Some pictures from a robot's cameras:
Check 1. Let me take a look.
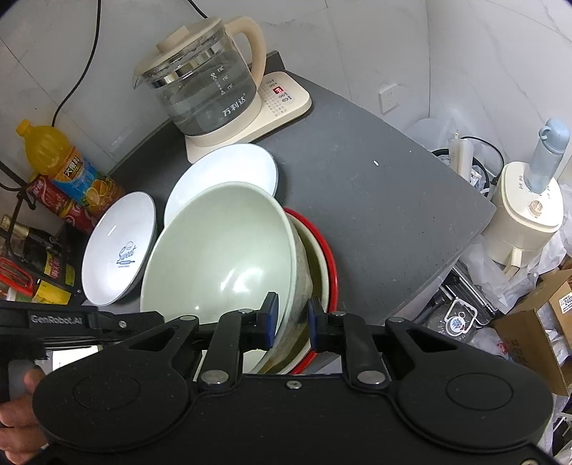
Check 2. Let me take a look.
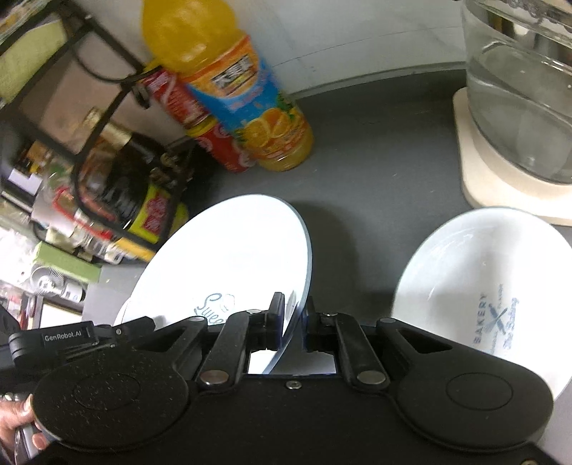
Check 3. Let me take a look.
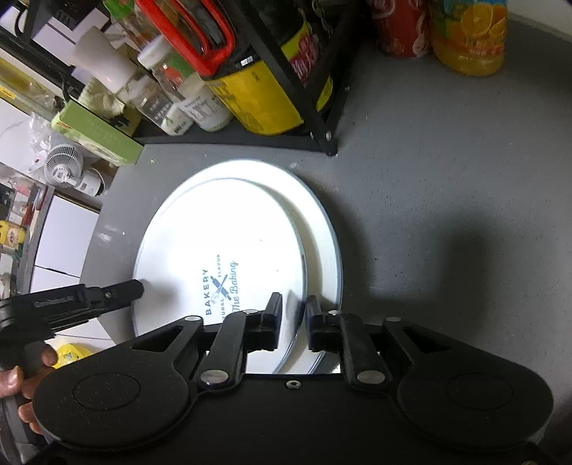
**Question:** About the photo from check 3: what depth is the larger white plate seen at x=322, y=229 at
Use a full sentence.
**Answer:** Looking through the camera, the larger white plate seen at x=322, y=229 is about 15 centimetres away.

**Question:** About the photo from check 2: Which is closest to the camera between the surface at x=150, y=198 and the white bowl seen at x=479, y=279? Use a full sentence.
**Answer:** Of the surface at x=150, y=198 and the white bowl seen at x=479, y=279, nearest the camera position is the white bowl seen at x=479, y=279.

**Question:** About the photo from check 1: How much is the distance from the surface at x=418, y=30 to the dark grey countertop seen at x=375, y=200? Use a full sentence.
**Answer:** Measured point to point, the surface at x=418, y=30 and the dark grey countertop seen at x=375, y=200 are 77 centimetres apart.

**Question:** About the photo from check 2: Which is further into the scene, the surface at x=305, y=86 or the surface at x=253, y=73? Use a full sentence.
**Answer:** Of the surface at x=305, y=86 and the surface at x=253, y=73, the one sitting further away is the surface at x=305, y=86.

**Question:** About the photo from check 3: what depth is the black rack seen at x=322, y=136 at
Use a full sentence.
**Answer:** The picture puts the black rack seen at x=322, y=136 at a depth of 20 centimetres.

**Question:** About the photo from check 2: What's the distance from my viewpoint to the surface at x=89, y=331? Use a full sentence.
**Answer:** Seen from the camera, the surface at x=89, y=331 lies at a depth of 15 centimetres.

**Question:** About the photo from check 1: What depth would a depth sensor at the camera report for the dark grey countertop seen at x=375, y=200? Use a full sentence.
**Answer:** The z-distance from the camera to the dark grey countertop seen at x=375, y=200 is 29 centimetres.

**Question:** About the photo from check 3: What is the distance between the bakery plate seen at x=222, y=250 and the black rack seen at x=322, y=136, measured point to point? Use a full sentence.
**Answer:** Between the bakery plate seen at x=222, y=250 and the black rack seen at x=322, y=136, the distance is 12 centimetres.

